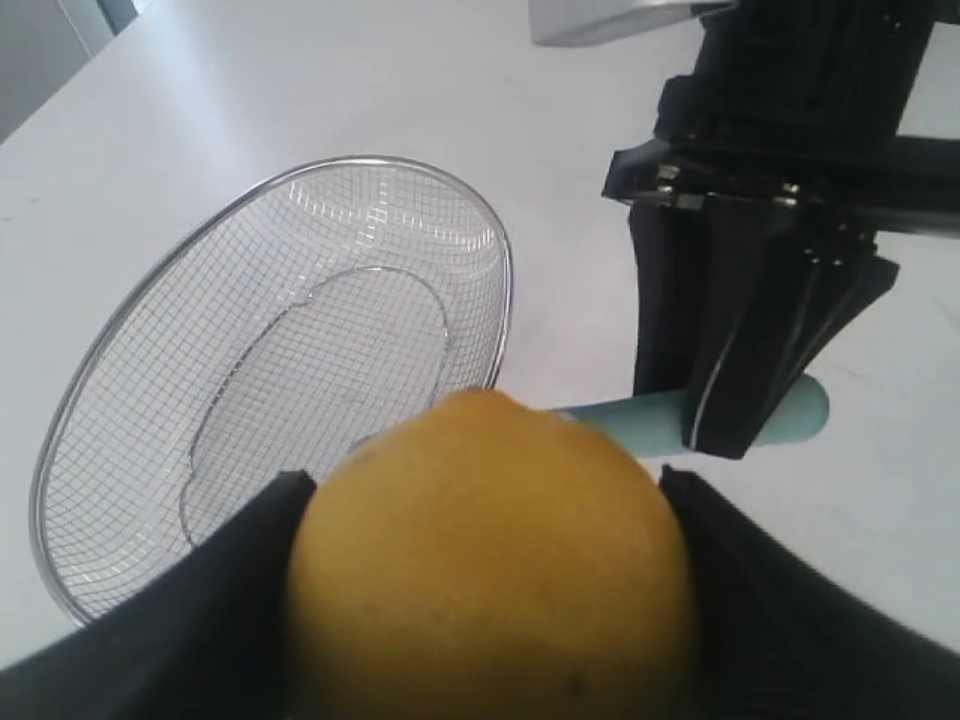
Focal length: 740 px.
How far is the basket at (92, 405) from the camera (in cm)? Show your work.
Real size ≈ 27.6 cm
Opposite edges: (32, 486), (494, 213)
Size in the image = √((494 − 32)² + (486 − 213)²) = 537 px
Depth = focal length × real size / size in the image = 740 × 27.6 / 537 = 38.0 cm
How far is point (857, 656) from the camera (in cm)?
6.9
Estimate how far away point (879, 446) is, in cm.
40.1
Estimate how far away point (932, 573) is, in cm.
35.9
